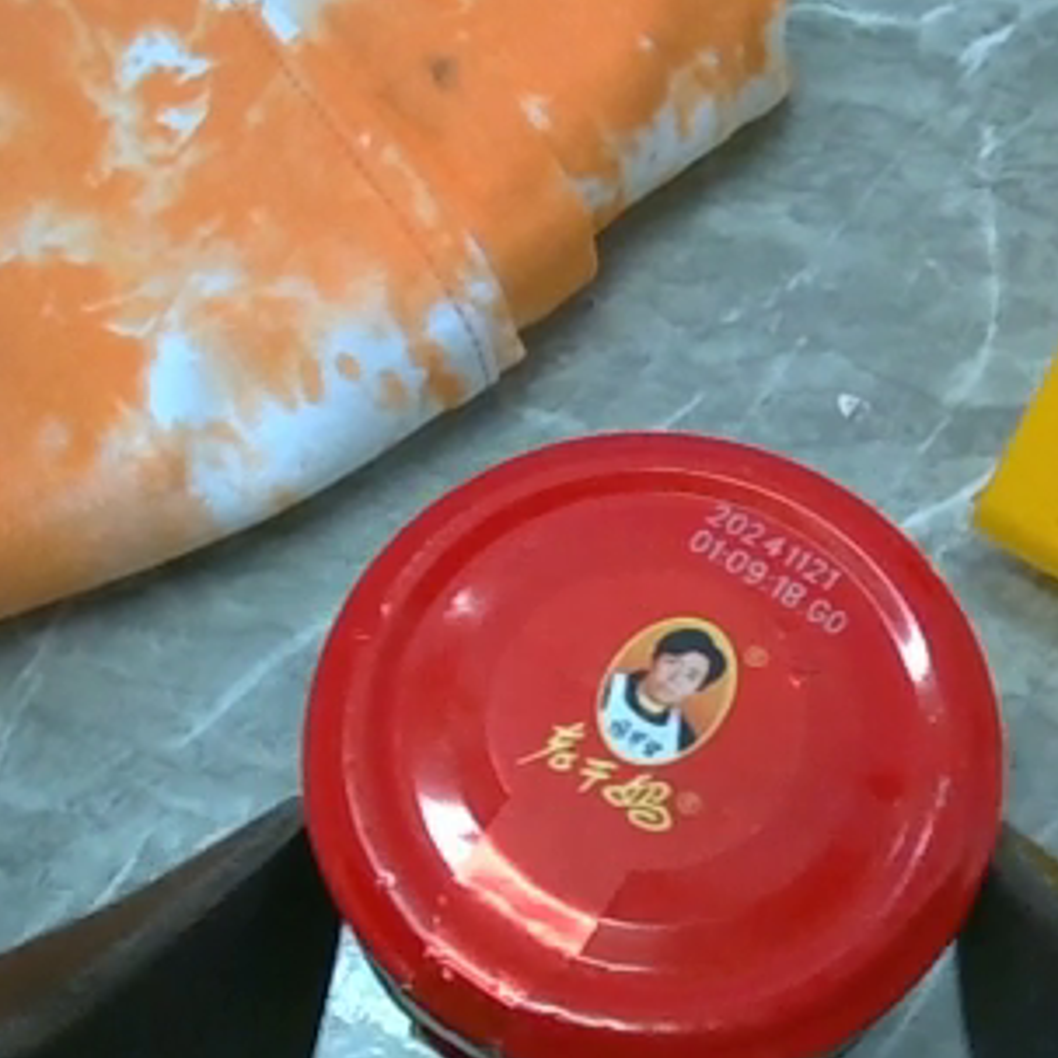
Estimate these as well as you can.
the red-capped jar seen at (x=658, y=738) width, estimated ... 0.063 m
